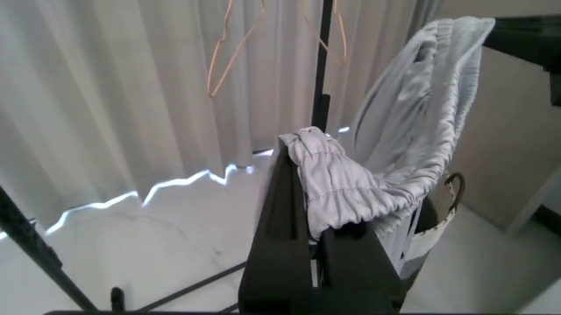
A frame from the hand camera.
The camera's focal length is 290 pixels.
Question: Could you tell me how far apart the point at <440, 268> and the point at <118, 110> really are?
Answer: 1.52 metres.

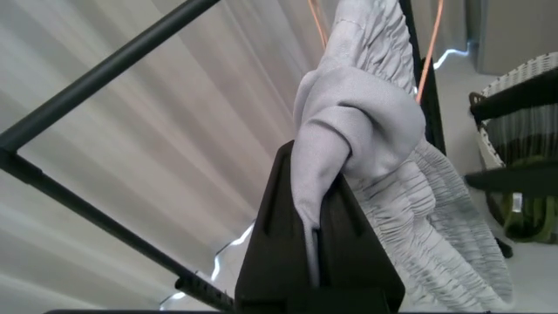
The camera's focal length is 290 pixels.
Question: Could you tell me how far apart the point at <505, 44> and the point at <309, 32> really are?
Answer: 1.02 metres.

